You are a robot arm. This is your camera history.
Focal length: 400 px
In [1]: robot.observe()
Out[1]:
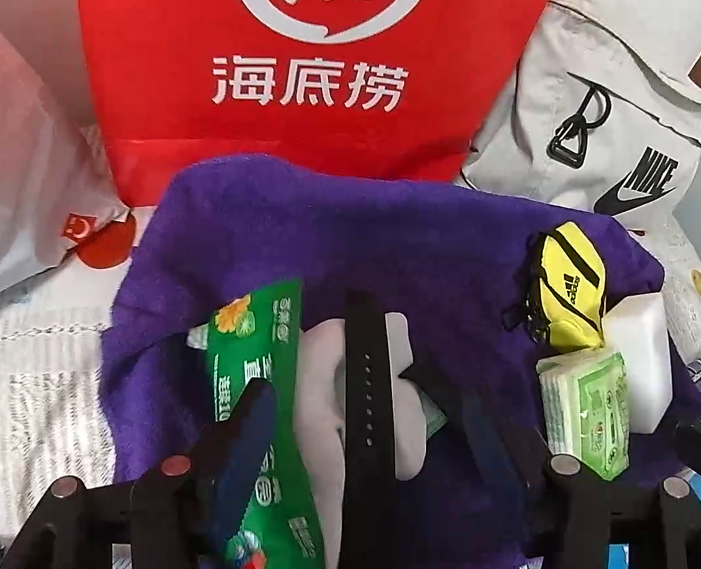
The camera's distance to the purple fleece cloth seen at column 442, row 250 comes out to 24.9 centimetres.
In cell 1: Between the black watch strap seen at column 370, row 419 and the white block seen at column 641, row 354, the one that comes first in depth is the black watch strap.
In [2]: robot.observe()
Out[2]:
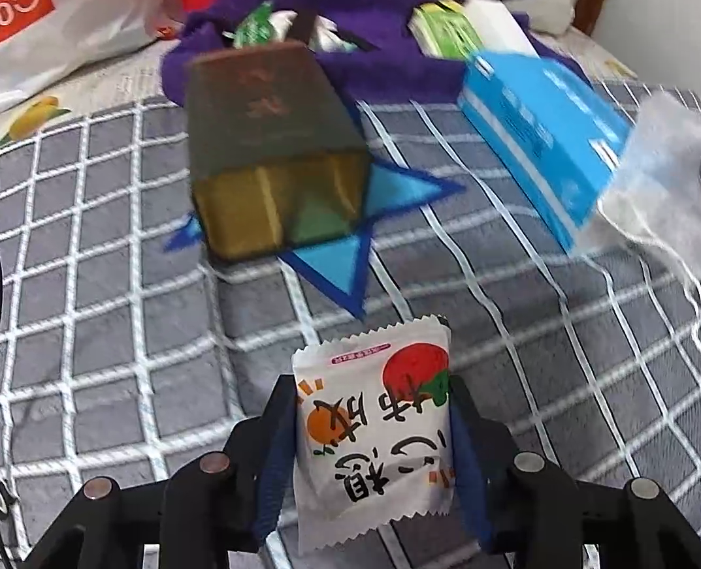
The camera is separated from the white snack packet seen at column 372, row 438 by 10.1 centimetres.
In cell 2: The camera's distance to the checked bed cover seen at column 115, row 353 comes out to 16.2 centimetres.
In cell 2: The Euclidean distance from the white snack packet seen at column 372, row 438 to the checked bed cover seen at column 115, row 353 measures 13.0 centimetres.
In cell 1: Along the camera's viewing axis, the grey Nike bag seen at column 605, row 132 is 23.6 centimetres out.
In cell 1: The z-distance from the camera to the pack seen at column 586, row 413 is 16.5 centimetres.
